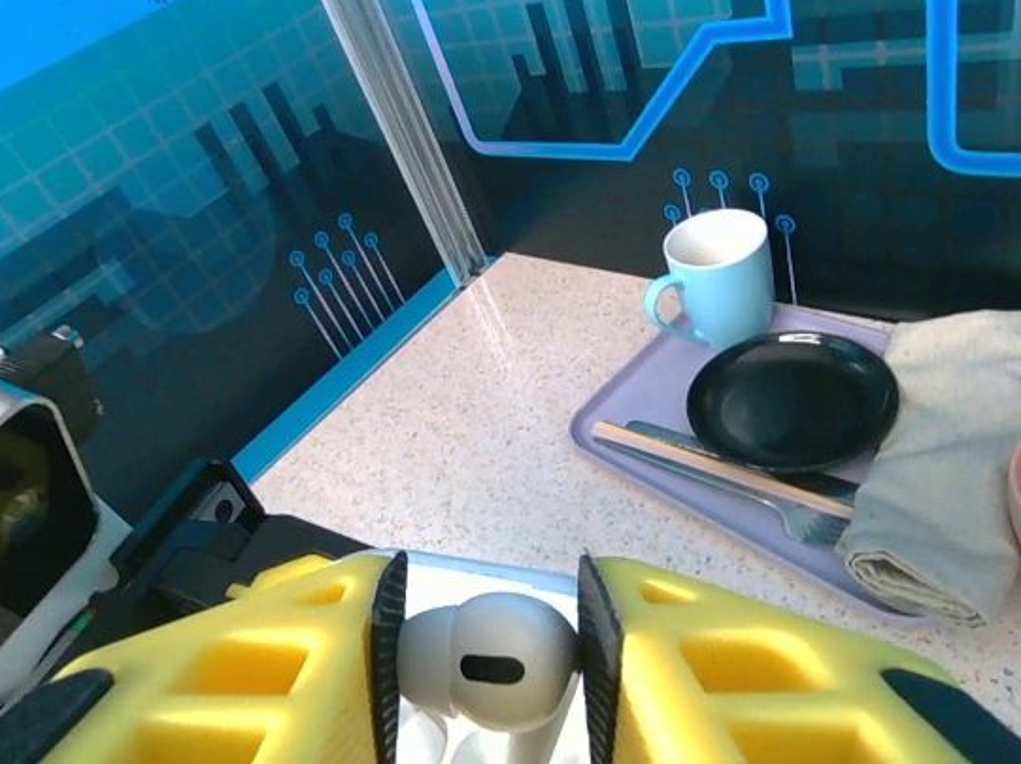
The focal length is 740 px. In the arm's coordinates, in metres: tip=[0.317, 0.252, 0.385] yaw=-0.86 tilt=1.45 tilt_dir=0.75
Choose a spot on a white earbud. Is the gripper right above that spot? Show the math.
White earbud: at (491, 659)
Where the gripper would land: (491, 593)
Gap right in the image ≈ 0.000 m
Gap up in the image ≈ -0.011 m
Image right, in the arm's axes = (cos(yaw), sin(yaw)) = (cos(-0.86), sin(-0.86)) = (0.652, -0.758)
Image up, in the arm's axes = (-sin(yaw), cos(yaw)) = (0.758, 0.652)
Move = gap right · image right + gap up · image up = 0.000 · (0.652, -0.758) + (-0.011) · (0.758, 0.652) = (-0.008, -0.007) m
New position = tip + move = (0.317, 0.252) + (-0.008, -0.007) = (0.309, 0.245) m
Distance to move = √((-0.008)² + (-0.007)²) = 0.011 m
Lined up (within 0.02 m)? 0.011 < 0.02, so yes
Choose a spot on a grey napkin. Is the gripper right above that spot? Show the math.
Grey napkin: at (927, 546)
Where the gripper would land: (491, 593)
Gap right in the image ≈ 0.147 m
Gap up in the image ≈ 0.210 m
Image right, in the arm's axes = (cos(yaw), sin(yaw)) = (cos(-0.86), sin(-0.86)) = (0.652, -0.758)
Image up, in the arm's axes = (-sin(yaw), cos(yaw)) = (0.758, 0.652)
Move = gap right · image right + gap up · image up = 0.147 · (0.652, -0.758) + 0.210 · (0.758, 0.652) = (0.255, 0.025) m
New position = tip + move = (0.317, 0.252) + (0.255, 0.025) = (0.572, 0.277) m
Distance to move = √(0.255² + 0.025²) = 0.256 m
Lined up (within 0.02 m)? 0.256 ≥ 0.02, so no
